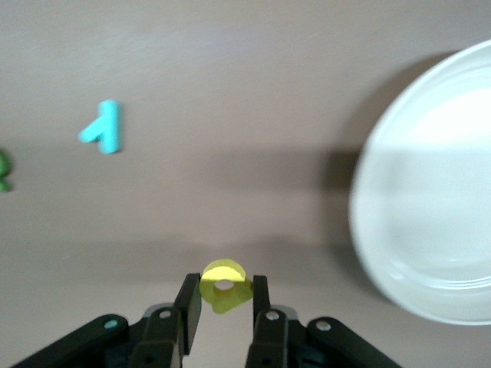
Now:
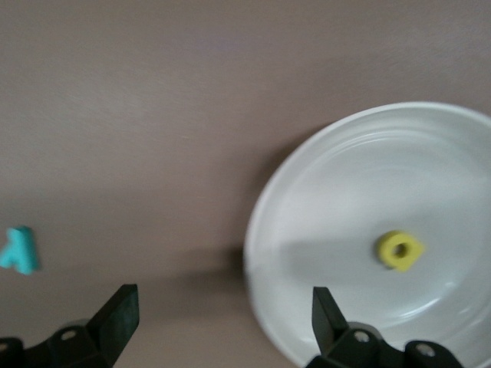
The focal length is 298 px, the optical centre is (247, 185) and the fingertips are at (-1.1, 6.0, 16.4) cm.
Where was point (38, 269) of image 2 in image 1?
[120, 151]
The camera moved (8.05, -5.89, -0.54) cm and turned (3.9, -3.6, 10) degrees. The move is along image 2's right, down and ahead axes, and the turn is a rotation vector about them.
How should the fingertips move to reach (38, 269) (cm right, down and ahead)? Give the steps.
In image 1: (120, 151)
Lens distortion: small
Without the rotation = (120, 151) rotated by (-3.9, 3.6, -10) degrees = (140, 192)
Shift in x = 140 - 38 = 102 px
Pixels from centre = 140 - 247 = -107 px
Depth = (focal length * move right - pixels from centre * move ahead) / shift = (298 * 8.05 - (-107) * (-0.54)) / 102 = (2398.9 - 57.78) / 102 = 2341.12 / 102 = 23.0 cm
Right of the camera: about -16.4 cm
Down from the camera: about 6.6 cm
Offset = (right, down, depth) - fingertips = (-16.4, 6.6, 23.0) - (-1.1, 6.0, 16.4) = (-15.3, 0.6, 6.6) cm
Is that point where the fingertips would close? no
